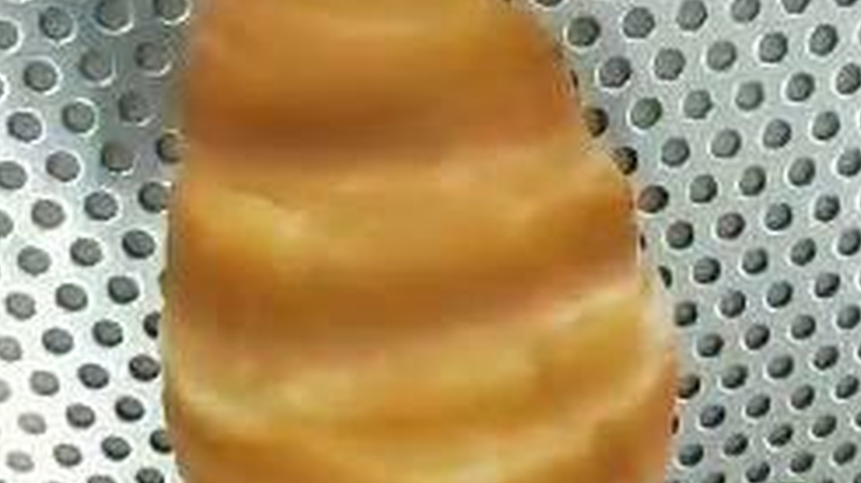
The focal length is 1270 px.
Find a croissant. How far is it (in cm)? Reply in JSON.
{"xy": [411, 327], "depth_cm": 14.4}
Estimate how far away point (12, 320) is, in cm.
18.7
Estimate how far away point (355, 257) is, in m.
0.144
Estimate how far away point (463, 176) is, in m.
0.144
